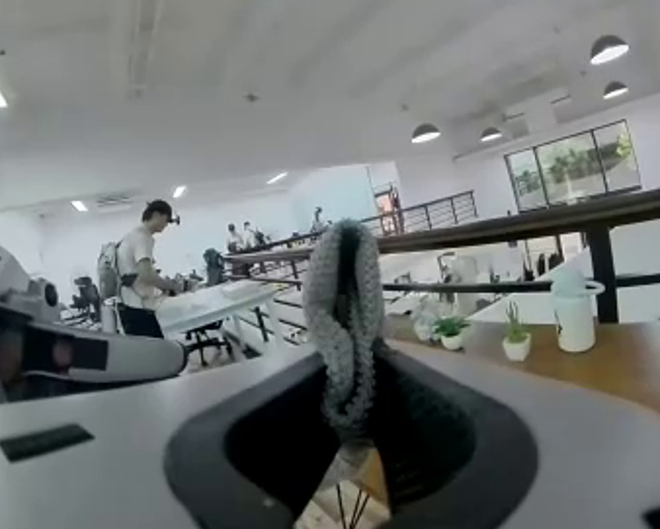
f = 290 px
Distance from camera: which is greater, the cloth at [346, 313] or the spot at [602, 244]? spot at [602, 244]
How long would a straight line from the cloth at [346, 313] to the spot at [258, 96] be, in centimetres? 448.7
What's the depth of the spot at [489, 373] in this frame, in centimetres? 7.9
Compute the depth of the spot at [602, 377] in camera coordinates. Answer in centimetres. 42.5
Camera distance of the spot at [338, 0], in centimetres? 245.1
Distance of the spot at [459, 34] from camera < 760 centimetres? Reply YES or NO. YES
